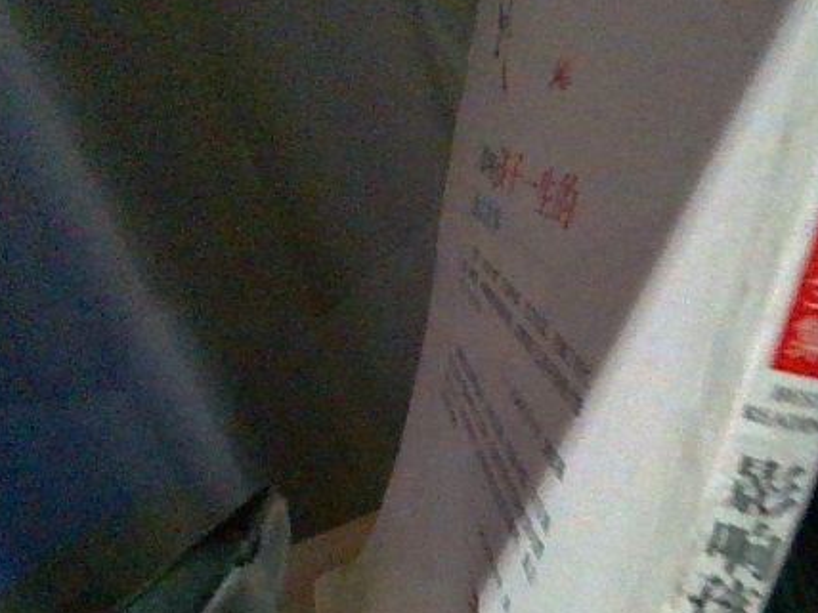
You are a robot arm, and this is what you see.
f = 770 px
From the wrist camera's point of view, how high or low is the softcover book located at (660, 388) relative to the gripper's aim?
That's 3.1 cm up, gripper frame.
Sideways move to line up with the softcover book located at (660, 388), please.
About 0.9 cm right, I think.
